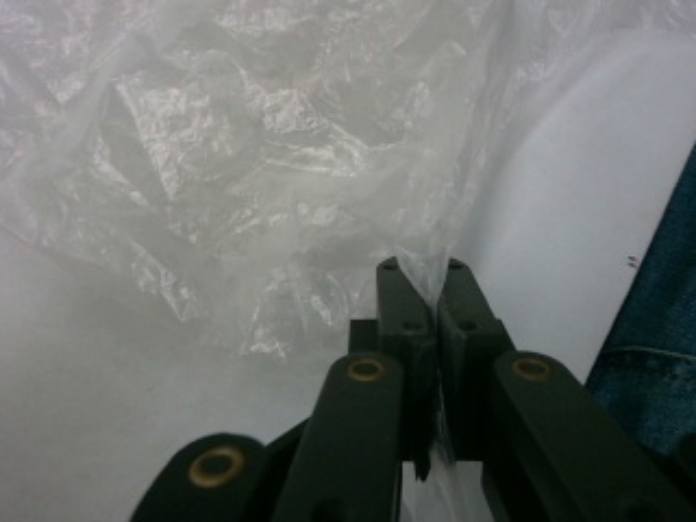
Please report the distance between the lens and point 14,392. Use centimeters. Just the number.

11.9

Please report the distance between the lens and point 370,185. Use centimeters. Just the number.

12.2

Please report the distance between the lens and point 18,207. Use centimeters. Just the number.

11.5

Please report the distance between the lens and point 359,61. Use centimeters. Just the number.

13.5

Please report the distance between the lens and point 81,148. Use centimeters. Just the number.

12.0

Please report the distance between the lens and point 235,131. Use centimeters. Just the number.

12.4

